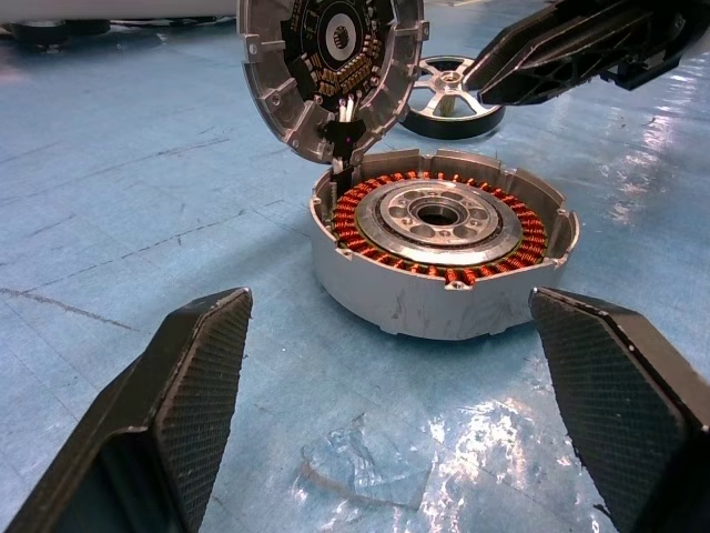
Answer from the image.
Q: Hey, which is nearer the camera, the point at 525,211 or the point at 184,22?
(a) the point at 184,22 (b) the point at 525,211
A: (b)
Q: How far are the point at 392,338 and the point at 525,211 from each other?
(a) 7.2 centimetres (b) 3.6 centimetres
A: (a)
Q: What's the extra depth of the point at 637,225 beyond the point at 392,338?
(a) 3.6 centimetres (b) 6.1 centimetres
A: (b)
